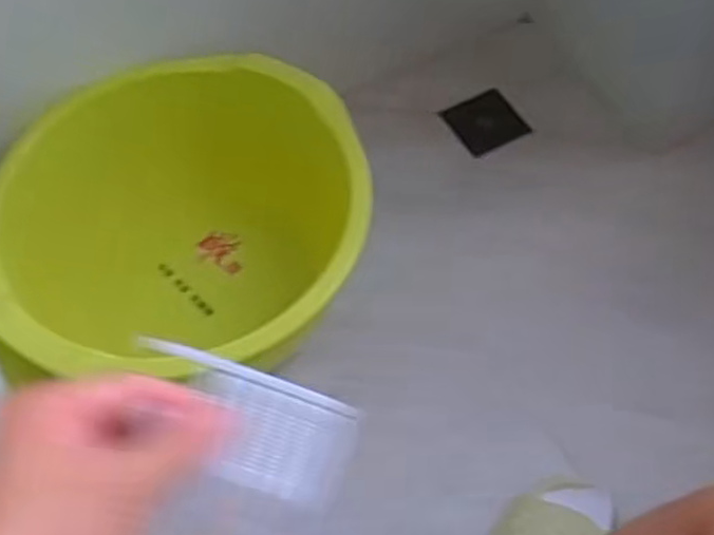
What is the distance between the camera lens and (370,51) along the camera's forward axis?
109.9 cm

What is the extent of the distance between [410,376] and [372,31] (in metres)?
0.482

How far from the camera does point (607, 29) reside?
3.113ft

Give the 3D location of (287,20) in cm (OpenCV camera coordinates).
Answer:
(-9.4, -33.8, 108.4)

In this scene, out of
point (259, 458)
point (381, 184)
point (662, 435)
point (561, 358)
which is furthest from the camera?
point (381, 184)

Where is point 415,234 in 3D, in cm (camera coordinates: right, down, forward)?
(7.8, -4.3, 102.9)

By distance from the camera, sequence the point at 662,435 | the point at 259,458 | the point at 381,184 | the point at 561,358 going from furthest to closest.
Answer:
the point at 381,184
the point at 561,358
the point at 662,435
the point at 259,458

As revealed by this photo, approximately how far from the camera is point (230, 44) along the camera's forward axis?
3.537 ft

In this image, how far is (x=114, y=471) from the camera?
10.72 inches

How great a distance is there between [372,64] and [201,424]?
34.84 inches

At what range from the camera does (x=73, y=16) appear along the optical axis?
0.963 metres

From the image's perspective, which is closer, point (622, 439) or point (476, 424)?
point (622, 439)

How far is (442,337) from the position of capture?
0.982m

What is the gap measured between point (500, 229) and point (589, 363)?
214mm

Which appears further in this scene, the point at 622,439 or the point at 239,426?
the point at 622,439

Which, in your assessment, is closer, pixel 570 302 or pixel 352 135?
pixel 352 135

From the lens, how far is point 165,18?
3.385 feet

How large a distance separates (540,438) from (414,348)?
19.3 cm

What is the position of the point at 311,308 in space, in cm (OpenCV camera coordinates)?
(-4.3, 3.9, 73.6)

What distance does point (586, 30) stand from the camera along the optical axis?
967 millimetres

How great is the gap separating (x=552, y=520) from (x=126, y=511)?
0.593m

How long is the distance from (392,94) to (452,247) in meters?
0.252

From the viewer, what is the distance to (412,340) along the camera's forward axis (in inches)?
38.84
